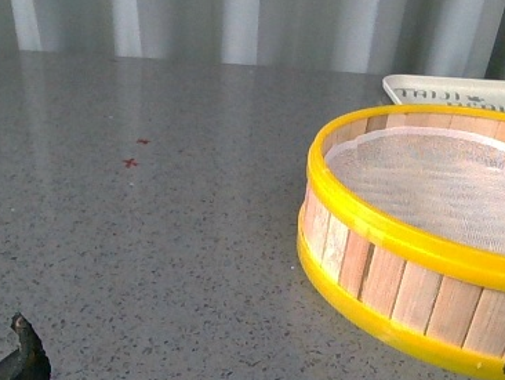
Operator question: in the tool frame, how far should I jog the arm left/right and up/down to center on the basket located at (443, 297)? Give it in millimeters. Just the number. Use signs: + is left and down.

(-92, 79)

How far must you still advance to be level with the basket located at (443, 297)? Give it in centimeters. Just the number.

12.9

